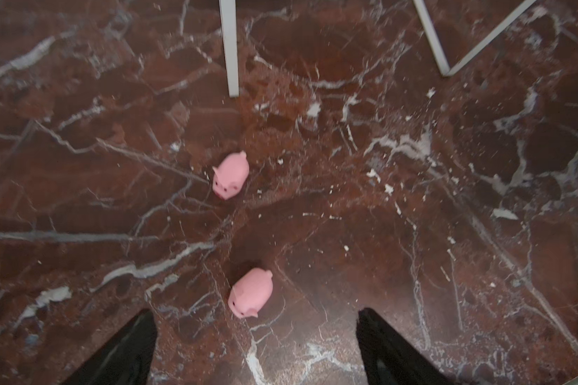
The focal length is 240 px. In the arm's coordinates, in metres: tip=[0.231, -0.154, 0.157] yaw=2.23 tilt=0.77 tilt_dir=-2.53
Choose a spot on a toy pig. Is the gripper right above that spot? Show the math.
Toy pig: at (251, 290)
Spot straight below the gripper: (248, 292)
Gap right in the picture ≈ 0.003 m
Gap up in the picture ≈ 0.002 m
Picture right, in the arm's axes = (cos(yaw), sin(yaw)) = (cos(2.23), sin(2.23)) = (-0.612, 0.790)
Picture up, in the arm's axes = (-sin(yaw), cos(yaw)) = (-0.790, -0.612)
Move = gap right * picture right + gap up * picture up = 0.003 * (-0.612, 0.790) + 0.002 * (-0.790, -0.612) = (-0.003, 0.001) m
New position = tip + move = (0.231, -0.154) + (-0.003, 0.001) = (0.228, -0.153) m
Distance to move = sqrt((-0.003)^2 + 0.001^2) = 0.003 m
Lined up (within 0.02 m)? 0.003 < 0.02, so yes
